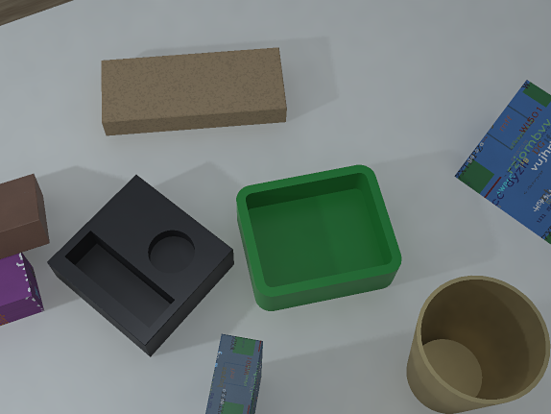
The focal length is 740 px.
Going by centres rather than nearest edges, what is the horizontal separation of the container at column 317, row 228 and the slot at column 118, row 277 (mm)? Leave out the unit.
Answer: 168
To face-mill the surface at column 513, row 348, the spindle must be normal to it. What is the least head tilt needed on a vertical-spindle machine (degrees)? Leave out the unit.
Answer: 83
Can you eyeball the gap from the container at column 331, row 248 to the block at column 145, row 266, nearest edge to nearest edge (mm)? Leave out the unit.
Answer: 11
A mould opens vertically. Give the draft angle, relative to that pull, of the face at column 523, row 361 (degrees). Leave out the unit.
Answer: 7
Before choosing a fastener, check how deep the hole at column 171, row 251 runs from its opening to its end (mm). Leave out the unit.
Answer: 13
